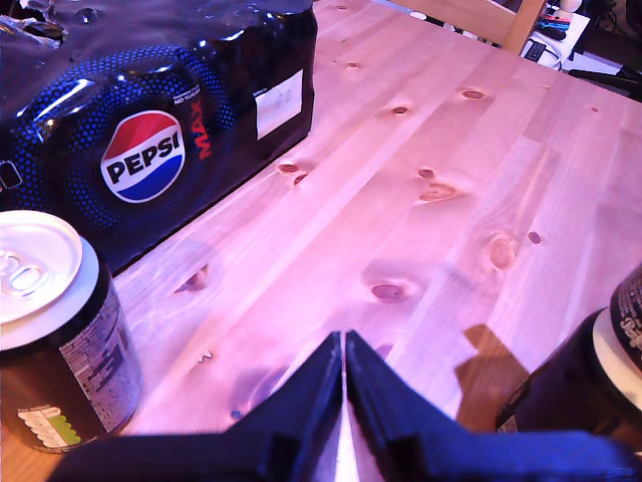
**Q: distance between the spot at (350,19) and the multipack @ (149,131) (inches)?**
Best guess: 18.2in.

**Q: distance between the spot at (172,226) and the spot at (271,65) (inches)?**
Best guess: 5.5in.

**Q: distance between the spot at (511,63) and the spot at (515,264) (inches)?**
Best guess: 14.6in.

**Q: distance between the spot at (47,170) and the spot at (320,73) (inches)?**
Best guess: 14.2in.

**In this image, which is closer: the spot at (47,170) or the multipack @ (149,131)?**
The spot at (47,170) is closer to the camera.

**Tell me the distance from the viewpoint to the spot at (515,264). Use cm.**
The depth is 36.1cm.

